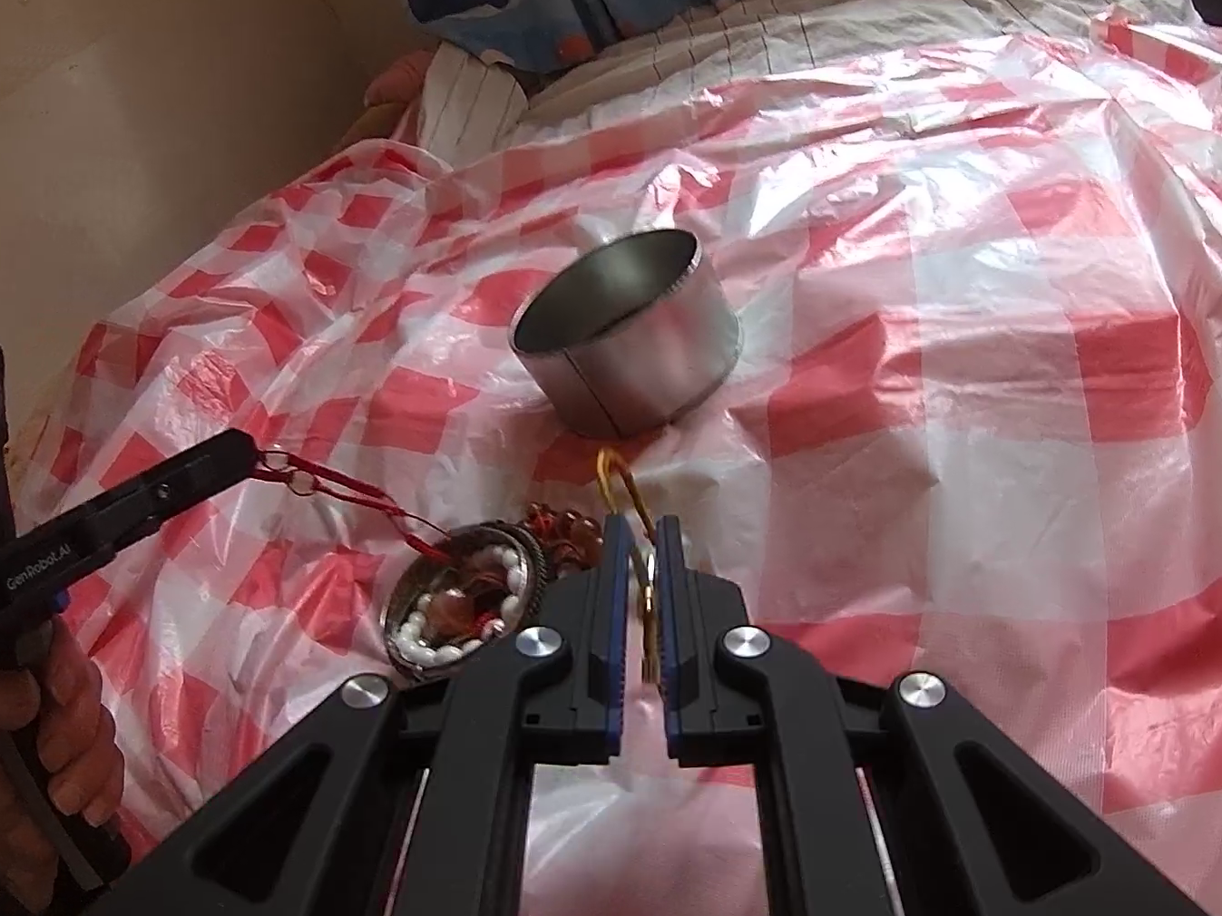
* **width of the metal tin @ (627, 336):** 0.089 metres
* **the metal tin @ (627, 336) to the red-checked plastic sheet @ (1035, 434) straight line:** 0.150 metres
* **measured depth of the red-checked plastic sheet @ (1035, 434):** 0.138 metres
